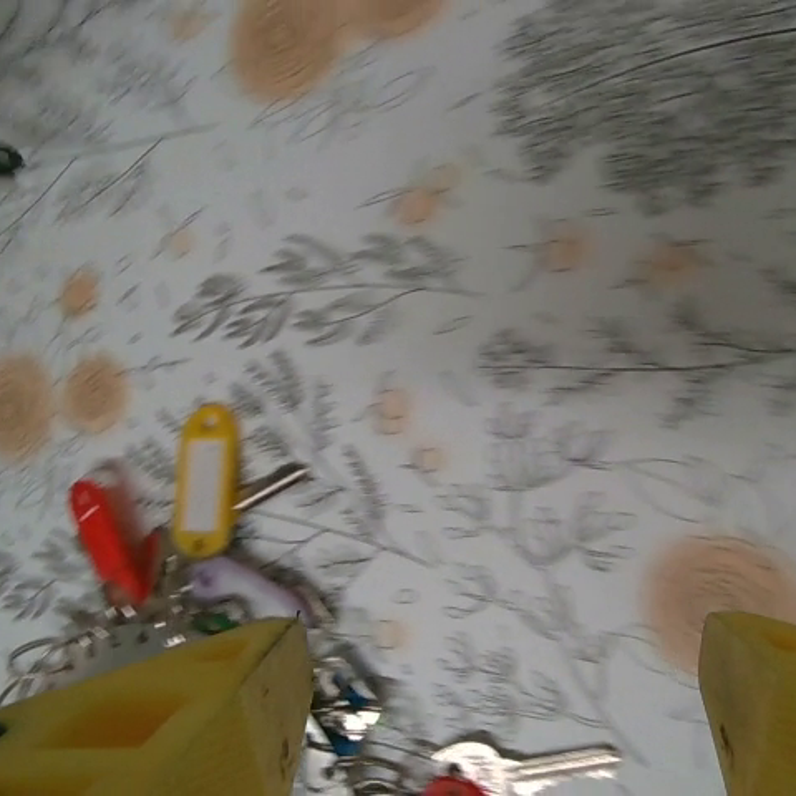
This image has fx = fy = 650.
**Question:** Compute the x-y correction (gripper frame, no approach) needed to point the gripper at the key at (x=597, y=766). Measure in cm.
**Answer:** right by 2.7; down by 9.4

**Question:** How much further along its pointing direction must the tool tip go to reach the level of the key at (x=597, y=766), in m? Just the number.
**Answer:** 0.047

